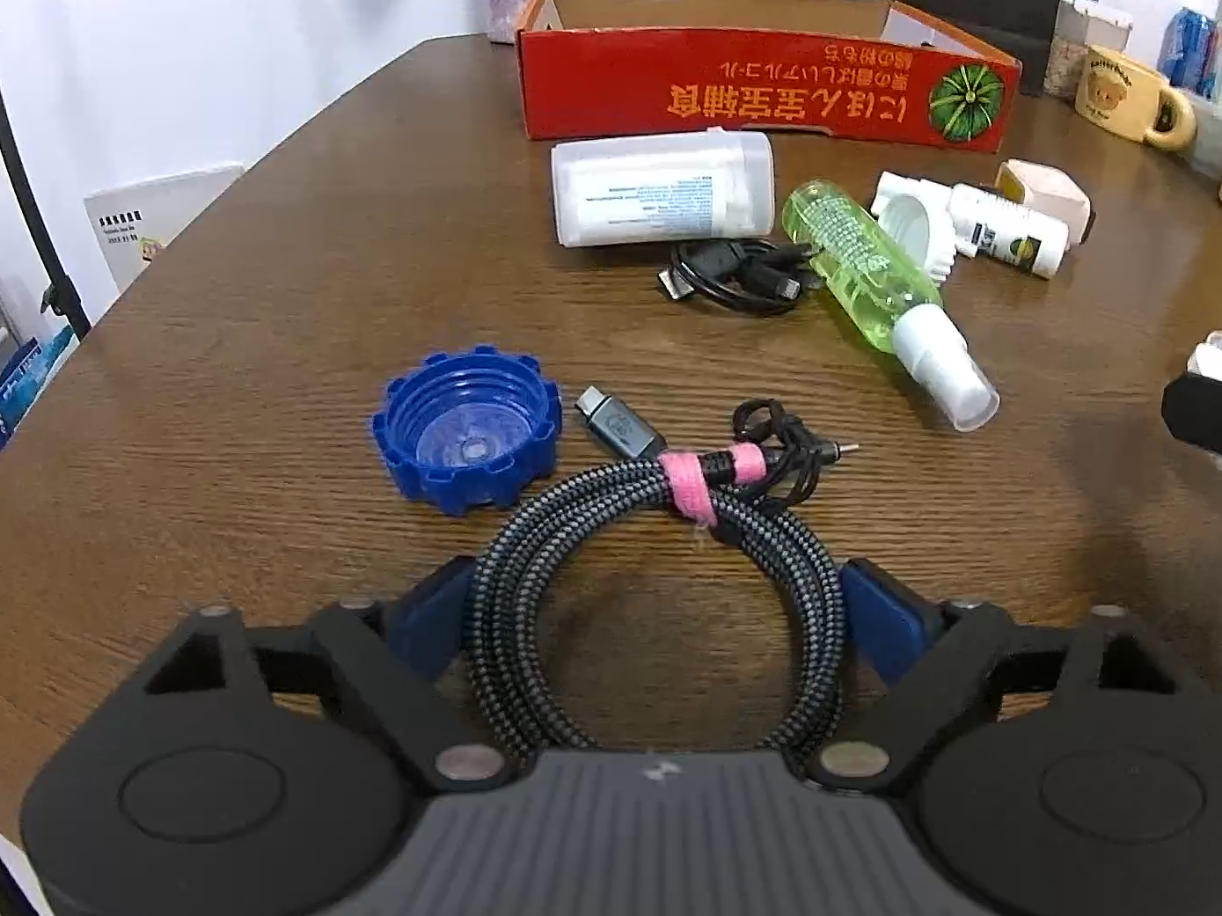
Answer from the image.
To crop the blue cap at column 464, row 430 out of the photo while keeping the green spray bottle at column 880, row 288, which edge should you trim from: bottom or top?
Bottom
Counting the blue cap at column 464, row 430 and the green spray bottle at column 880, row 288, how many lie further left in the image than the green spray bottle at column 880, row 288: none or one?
One
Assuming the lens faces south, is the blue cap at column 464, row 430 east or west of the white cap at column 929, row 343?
East
